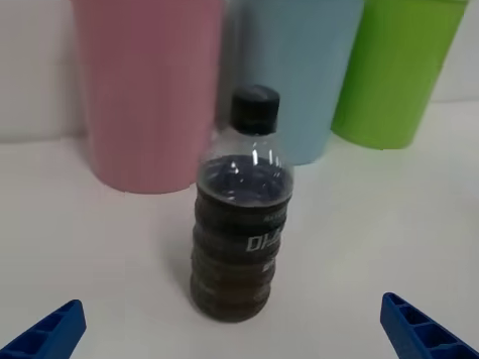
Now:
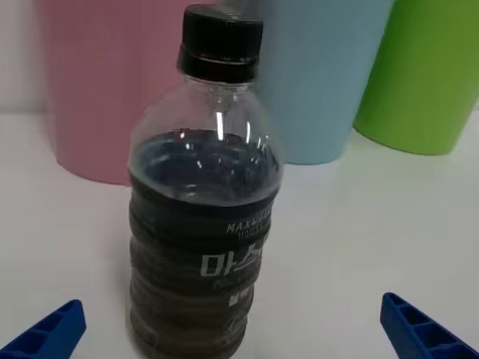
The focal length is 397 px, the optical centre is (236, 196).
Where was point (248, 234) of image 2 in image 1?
[276, 222]
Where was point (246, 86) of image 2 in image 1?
[271, 134]
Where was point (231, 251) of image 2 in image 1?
[266, 233]
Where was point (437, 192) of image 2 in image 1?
[401, 179]
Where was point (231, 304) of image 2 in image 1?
[264, 270]
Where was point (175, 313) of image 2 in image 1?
[229, 277]
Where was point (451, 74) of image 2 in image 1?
[405, 83]
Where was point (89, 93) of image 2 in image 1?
[128, 125]
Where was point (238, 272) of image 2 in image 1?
[270, 247]
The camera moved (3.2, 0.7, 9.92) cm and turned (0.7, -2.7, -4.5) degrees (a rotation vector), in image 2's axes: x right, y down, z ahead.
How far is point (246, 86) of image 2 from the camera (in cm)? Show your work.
Same point in image 1: (271, 134)
Lens distortion: small
With the camera's turn undone = (271, 134) rotated by (-0.7, 2.7, 4.5) degrees = (294, 142)
Shift in y = 142 − 86 = 56 px
Pixels from centre = 142 − 196 = -54 px
Depth = (focal length × move down − pixels from centre × move ahead) / shift = (397 × 0.7 − (-54) × 9.92) / 56 = (277.9 − (-535.68)) / 56 = 813.58 / 56 = 14.5 cm
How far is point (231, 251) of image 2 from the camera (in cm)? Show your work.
Same point in image 1: (266, 233)
Lens distortion: small
With the camera's turn undone = (266, 233) rotated by (-0.7, 2.7, 4.5) degrees = (282, 241)
Shift in x = 282 − 231 = 51 px
Pixels from centre = 282 − 236 = 46 px
Depth = (focal length × move right − pixels from centre × move ahead) / shift = (397 × 3.2 − 46 × 9.92) / 51 = (1270.4 − 456.32) / 51 = 814.08 / 51 = 16.0 cm
